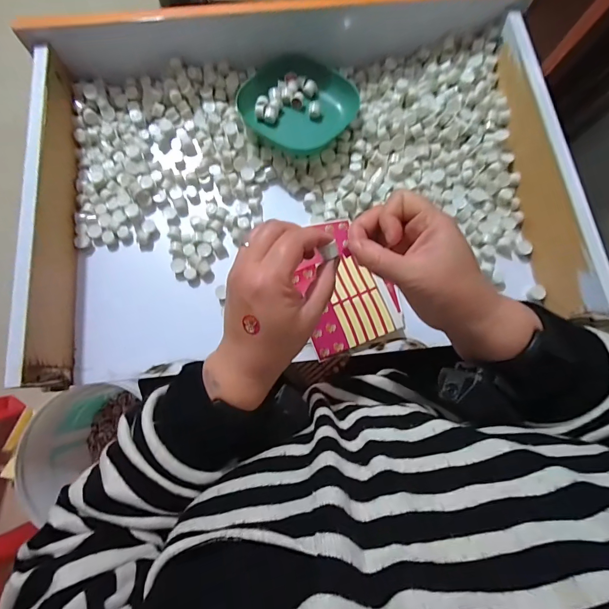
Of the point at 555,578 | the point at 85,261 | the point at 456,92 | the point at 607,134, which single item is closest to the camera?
the point at 555,578

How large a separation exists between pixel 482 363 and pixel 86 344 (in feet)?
1.322

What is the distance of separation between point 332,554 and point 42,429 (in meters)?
0.664

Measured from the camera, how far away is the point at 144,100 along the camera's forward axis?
43.3 cm

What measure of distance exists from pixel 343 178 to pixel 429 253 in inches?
9.05

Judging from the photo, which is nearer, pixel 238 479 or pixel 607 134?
pixel 238 479

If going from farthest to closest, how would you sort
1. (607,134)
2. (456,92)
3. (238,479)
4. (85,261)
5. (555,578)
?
(607,134)
(456,92)
(85,261)
(238,479)
(555,578)

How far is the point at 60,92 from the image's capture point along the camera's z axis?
1.278 ft

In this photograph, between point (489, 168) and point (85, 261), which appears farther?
point (489, 168)

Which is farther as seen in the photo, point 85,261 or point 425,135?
point 425,135

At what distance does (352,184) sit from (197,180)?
19.9 cm

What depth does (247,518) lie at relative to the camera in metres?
0.213

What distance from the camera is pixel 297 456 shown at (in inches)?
9.93

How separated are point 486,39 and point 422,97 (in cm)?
11.3

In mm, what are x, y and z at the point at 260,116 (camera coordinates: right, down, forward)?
(-58, -242, 428)

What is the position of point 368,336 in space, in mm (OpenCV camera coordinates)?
(70, 36, 402)

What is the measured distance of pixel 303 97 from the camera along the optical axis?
1.445 feet

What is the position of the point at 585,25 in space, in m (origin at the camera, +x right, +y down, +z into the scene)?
(0.578, -0.580, 0.734)

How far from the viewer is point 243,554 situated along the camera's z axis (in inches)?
7.36

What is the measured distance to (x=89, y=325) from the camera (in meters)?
0.388

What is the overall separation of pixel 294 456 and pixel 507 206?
40.4 cm

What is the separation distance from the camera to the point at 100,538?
225mm

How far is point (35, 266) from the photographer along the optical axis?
33.2cm
